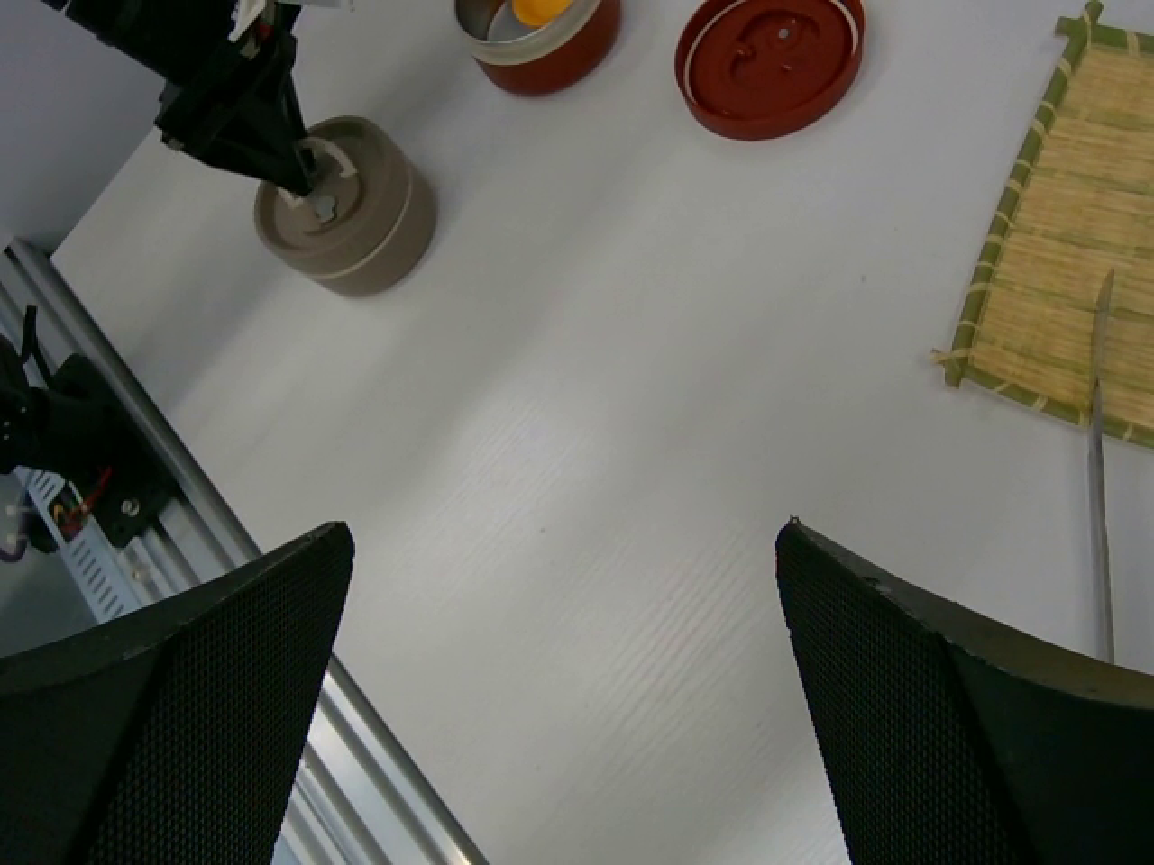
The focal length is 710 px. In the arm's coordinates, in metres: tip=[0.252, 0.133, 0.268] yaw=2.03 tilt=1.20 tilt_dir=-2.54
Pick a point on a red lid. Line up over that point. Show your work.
Red lid: pixel (763, 63)
Spot straight below the gripper: (727, 608)
Gap right in the picture ≈ 0.047 m
Gap up in the picture ≈ 0.341 m
Picture right, in the arm's axes = (cos(yaw), sin(yaw)) = (cos(2.03), sin(2.03)) = (-0.443, 0.896)
Picture up, in the arm's axes = (-sin(yaw), cos(yaw)) = (-0.896, -0.443)
Move = gap right * picture right + gap up * picture up = 0.047 * (-0.443, 0.896) + 0.341 * (-0.896, -0.443) = (-0.326, -0.109) m
Goal = tip + move = (0.252, 0.133) + (-0.326, -0.109) = (-0.074, 0.024) m
Length of the move = sqrt((-0.326)^2 + (-0.109)^2) = 0.344 m
Lined up to begin with (within 0.02 m)? 0.344 >= 0.02, so no
